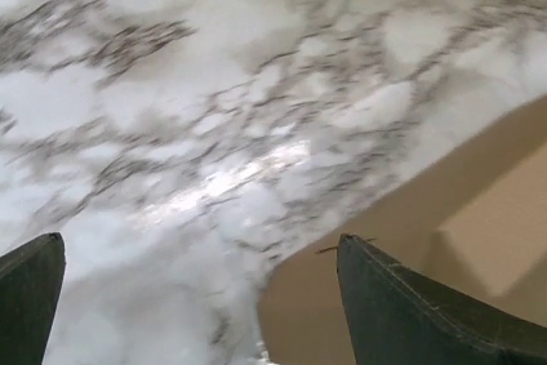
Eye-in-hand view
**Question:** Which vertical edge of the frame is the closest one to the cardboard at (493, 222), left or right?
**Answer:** right

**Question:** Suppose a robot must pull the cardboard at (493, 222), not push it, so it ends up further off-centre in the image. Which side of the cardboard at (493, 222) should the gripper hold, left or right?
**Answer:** right

